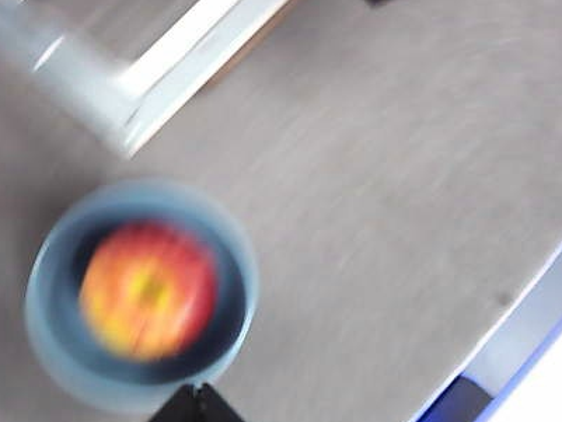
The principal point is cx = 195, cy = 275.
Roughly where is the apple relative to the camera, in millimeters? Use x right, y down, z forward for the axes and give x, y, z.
(-25, 3, 336)
